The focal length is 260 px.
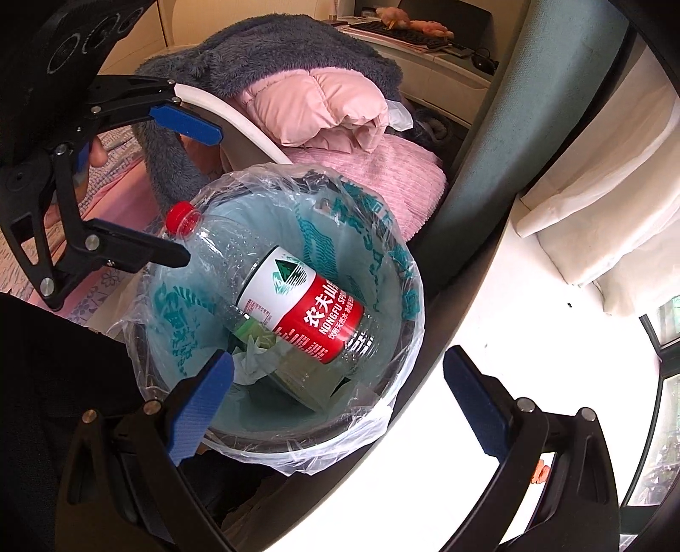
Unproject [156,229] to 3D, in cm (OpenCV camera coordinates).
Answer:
(-60.5, -17.4, 70.2)

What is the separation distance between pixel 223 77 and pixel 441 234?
53.8 centimetres

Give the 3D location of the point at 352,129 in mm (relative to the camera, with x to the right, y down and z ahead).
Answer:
(24, -240, 360)

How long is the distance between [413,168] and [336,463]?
46.2cm

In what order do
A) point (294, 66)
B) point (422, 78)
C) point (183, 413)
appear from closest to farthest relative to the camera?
1. point (183, 413)
2. point (294, 66)
3. point (422, 78)

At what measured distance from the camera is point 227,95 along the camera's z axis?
281mm

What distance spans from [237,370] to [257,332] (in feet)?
0.210

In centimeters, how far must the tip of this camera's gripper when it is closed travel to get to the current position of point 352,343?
6.4

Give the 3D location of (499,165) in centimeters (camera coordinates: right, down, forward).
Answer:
(27.8, -19.9, 35.0)

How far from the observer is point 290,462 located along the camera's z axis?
155 millimetres

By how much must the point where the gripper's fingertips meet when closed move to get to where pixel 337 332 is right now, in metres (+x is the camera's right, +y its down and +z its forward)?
(-0.001, 0.002, 0.060)

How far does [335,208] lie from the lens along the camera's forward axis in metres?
0.244

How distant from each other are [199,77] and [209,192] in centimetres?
21.4

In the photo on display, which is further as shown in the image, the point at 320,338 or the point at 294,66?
the point at 294,66

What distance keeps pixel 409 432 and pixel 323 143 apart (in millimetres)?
448

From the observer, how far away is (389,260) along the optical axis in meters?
0.209

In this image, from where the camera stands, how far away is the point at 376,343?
0.199 metres

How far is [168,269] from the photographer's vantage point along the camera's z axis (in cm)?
21.4

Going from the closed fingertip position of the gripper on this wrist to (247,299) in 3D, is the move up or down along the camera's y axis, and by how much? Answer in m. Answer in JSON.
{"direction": "up", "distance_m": 0.023}

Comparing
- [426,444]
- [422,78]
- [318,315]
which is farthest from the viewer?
[422,78]

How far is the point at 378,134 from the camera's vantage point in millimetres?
331

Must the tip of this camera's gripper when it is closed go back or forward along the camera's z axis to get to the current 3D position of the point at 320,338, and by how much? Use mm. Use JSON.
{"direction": "forward", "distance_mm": 60}

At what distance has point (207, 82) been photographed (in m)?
0.251

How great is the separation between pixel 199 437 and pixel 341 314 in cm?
13.6

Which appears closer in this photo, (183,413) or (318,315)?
(183,413)

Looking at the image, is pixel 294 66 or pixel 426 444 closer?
pixel 426 444

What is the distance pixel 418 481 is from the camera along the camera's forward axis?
21.4 centimetres
